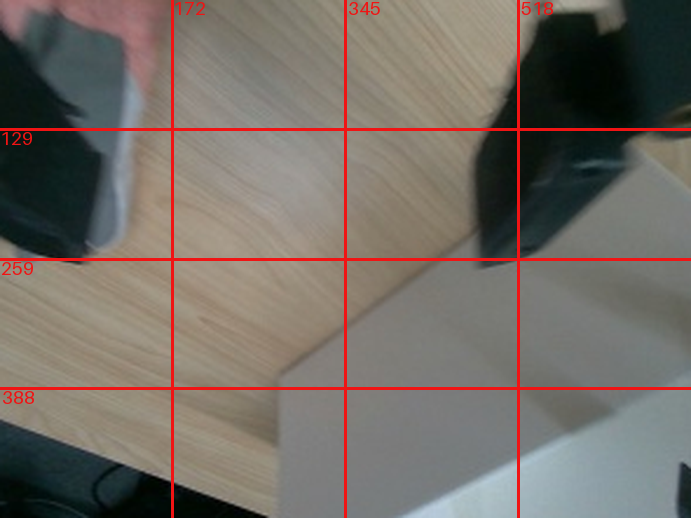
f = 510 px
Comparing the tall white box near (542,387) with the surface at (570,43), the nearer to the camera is the surface at (570,43).
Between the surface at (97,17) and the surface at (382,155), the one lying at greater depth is the surface at (382,155).
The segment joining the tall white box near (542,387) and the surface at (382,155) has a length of 5.6 in.
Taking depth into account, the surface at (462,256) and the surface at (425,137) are 3.2 in apart.
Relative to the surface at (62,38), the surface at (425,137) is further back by 3.2 in.
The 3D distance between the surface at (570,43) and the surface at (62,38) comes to 7.7 in.
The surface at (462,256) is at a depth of 12.3 in.
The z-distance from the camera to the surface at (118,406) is 15.5 in.
